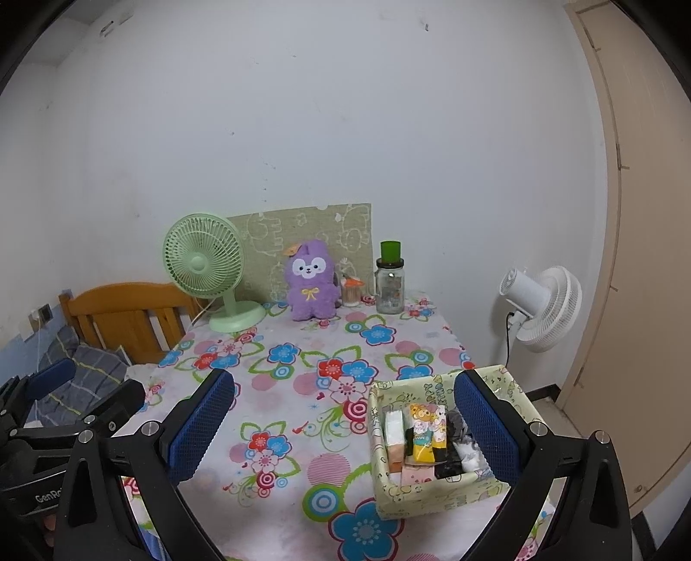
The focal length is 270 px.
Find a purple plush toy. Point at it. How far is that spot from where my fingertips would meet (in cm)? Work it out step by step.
Where the fingertips would meet: pixel (345, 369), depth ≈ 12.9 cm
Purple plush toy: pixel (313, 293), depth ≈ 68.5 cm
Ahead = object depth - fingertip depth = 68.5 - 12.9 = 55.6 cm
Right of the fingertips ≈ -7.9 cm
Down from the fingertips ≈ -4.4 cm
Distance = √(ahead² + right² + down²) = √(55.6² + (-7.9)² + (-4.4)²) = 56.3 cm
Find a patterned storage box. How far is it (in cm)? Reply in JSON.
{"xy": [437, 495], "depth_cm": 17.9}
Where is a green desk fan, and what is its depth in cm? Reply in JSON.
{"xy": [202, 248], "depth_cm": 53.2}
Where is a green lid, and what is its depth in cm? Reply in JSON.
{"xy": [389, 248], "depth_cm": 64.5}
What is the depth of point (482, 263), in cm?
79.6
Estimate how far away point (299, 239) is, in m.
0.77
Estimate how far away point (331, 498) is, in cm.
25.8
